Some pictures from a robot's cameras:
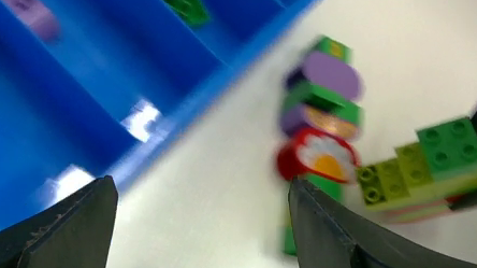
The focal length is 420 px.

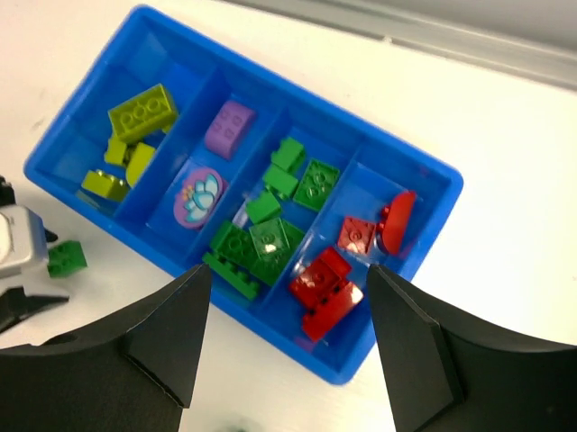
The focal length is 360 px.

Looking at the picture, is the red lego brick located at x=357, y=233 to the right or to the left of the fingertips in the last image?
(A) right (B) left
(A)
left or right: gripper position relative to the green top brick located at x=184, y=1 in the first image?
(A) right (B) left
(A)
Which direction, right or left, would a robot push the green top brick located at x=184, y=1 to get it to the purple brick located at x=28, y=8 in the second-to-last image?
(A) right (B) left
(B)
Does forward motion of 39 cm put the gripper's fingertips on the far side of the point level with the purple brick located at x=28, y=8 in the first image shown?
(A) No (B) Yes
(B)
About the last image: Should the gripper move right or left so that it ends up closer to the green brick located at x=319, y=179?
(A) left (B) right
(B)
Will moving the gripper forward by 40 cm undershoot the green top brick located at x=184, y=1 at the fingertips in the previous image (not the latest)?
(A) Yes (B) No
(B)
